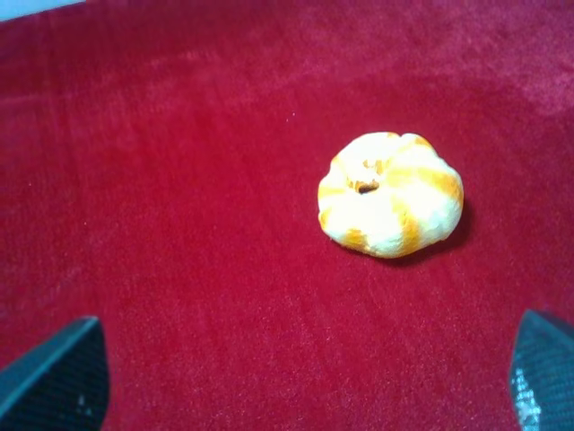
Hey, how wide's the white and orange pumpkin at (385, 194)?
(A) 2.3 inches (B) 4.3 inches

(B)

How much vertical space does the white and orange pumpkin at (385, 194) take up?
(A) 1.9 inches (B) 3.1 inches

(A)

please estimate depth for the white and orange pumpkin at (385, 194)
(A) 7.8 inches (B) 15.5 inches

(B)

